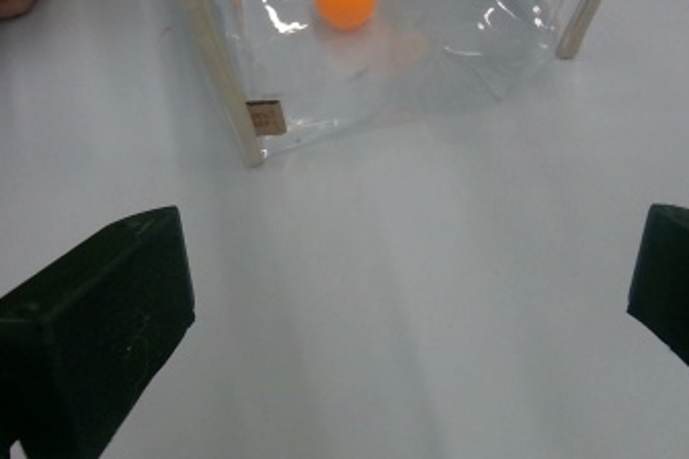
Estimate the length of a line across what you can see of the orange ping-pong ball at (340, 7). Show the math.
Actual size ≈ 4.1 cm
Edges: (316, 7), (374, 7)
Apparent size = 374 − 316 = 58 px
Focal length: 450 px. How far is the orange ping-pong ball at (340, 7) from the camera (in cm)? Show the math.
Depth = focal length × actual size ÷ apparent size = 450 × 4.1 ÷ 58 = 31.8 cm
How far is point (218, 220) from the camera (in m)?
0.27
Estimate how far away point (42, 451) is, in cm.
5.9
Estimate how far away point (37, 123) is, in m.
0.29
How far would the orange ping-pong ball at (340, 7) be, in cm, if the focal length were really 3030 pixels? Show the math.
Depth = focal length × actual size ÷ apparent size = 3030 × 4.1 ÷ 58 = 214.2 cm
